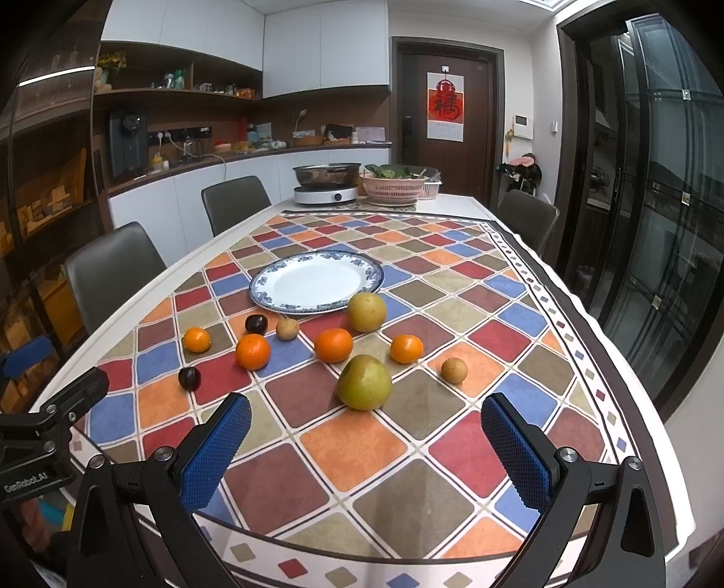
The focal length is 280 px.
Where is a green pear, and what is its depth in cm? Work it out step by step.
Pixel: (364, 382)
Opposite edges: (342, 370), (387, 398)
Size in the image = sqrt((387 - 342)^2 + (398 - 370)^2) = 53 px
True size: about 4.5 cm
Distance = focal length * true size / size in the image = 280 * 4.5 / 53 = 23.8 cm
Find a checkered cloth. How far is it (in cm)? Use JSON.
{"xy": [353, 448], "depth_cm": 21.2}
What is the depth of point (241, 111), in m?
1.80
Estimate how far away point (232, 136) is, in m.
1.82
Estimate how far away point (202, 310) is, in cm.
38.9
